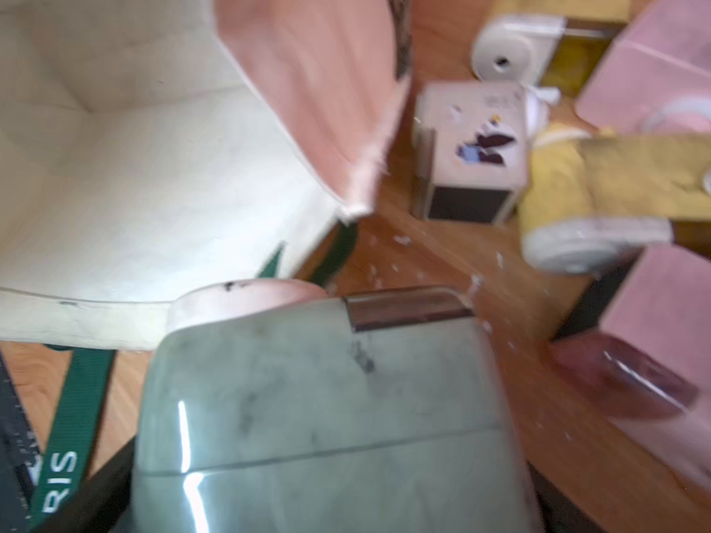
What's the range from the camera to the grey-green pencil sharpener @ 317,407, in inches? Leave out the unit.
2.4
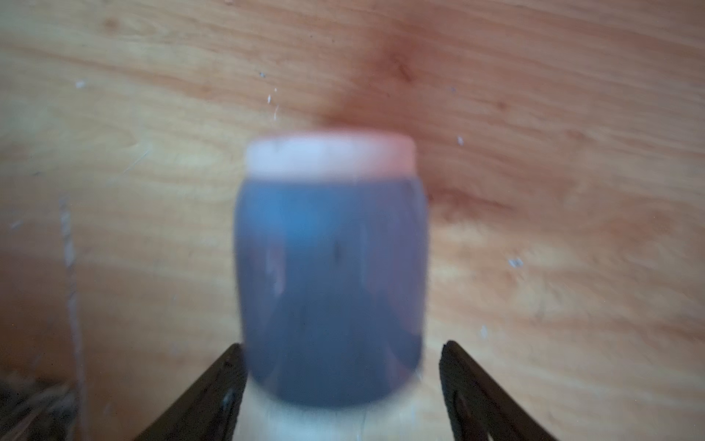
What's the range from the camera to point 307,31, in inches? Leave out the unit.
5.0
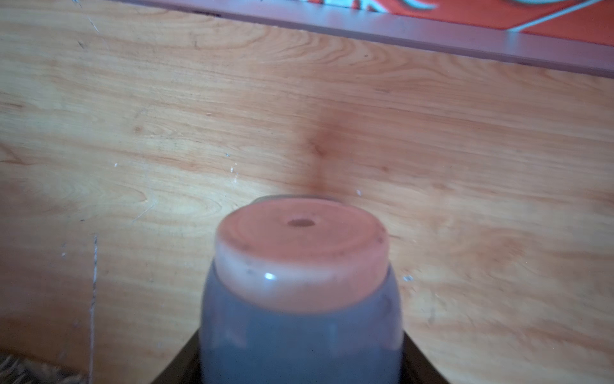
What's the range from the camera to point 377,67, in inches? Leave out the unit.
7.1
